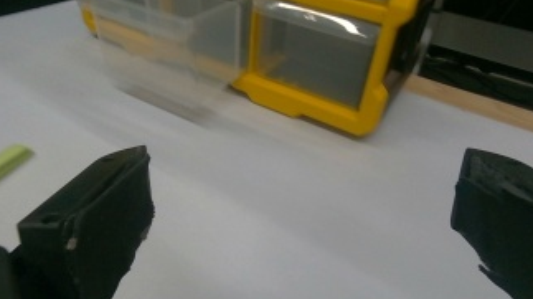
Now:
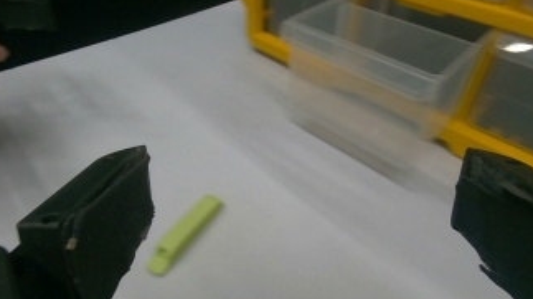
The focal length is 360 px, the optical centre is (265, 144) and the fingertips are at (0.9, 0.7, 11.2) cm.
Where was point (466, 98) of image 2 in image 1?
[252, 54]
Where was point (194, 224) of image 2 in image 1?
out of view
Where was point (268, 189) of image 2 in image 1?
[79, 137]
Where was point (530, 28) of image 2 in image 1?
out of view
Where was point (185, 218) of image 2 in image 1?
out of view
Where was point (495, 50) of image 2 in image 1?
[256, 8]
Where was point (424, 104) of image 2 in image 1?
[181, 45]
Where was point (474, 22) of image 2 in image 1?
out of view
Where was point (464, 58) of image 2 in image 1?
[216, 10]
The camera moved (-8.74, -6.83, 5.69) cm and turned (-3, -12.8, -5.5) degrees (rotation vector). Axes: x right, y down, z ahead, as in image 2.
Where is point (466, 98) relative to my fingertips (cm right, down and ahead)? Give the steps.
Match in image 1: (252, 54)
Lens distortion: small
Corrected for the turn = (252, 54) rotated by (3, 12.8, 5.5) degrees = (344, 35)
Parallax in x = 344 − 466 = -122 px
Pixels from centre = 344 − 265 = 79 px
Depth = (focal length × move right − pixels from centre × move ahead) ÷ parallax = (360 × (-8.74) − 79 × 5.69) ÷ (-122) = (-3146.4 − 449.51) ÷ (-122) = -3595.91 ÷ (-122) = 29.5 cm
Right of the camera ≈ 16.6 cm
Down from the camera ≈ -3.9 cm
From the fingertips = (right, down, depth) − fingertips = (16.6, -3.9, 29.5) − (0.9, 0.7, 11.2) = (15.7, -4.6, 18.3) cm
Between the fingers? no
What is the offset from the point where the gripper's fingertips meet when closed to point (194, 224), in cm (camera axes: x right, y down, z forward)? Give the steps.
Match in image 1: out of view, so can't triangulate
Depth by eye ≈ 24.0 cm
Right of the camera = (x − centre x) × depth ÷ focal length = (194 − 265) × 24.0 ÷ 360 = -4.7 cm
Down from the camera = (y − centre y) × depth ÷ focal length = (224 − 144) × 24.0 ÷ 360 = 5.3 cm
From the fingertips = (right, down, depth) − fingertips = (-4.7, 5.3, 24.0) − (0.9, 0.7, 11.2) = (-5.6, 4.6, 12.8) cm
Between the fingers? no
